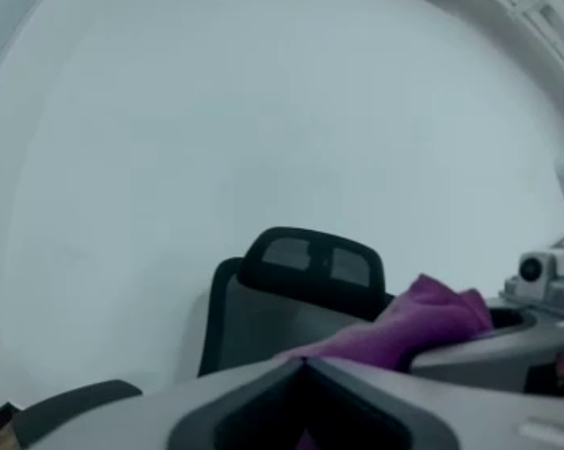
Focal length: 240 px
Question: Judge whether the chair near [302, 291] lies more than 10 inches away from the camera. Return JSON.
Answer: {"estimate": true}

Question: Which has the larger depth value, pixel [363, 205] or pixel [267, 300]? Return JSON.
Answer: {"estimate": "pixel [363, 205]"}

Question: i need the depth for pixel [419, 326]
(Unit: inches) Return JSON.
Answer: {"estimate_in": 3.9}

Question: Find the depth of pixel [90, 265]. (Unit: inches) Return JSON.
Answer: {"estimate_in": 27.0}

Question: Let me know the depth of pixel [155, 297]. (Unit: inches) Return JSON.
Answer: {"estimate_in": 27.8}

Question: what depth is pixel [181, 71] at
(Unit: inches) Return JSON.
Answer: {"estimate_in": 30.3}

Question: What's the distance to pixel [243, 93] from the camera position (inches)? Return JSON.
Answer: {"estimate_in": 31.2}

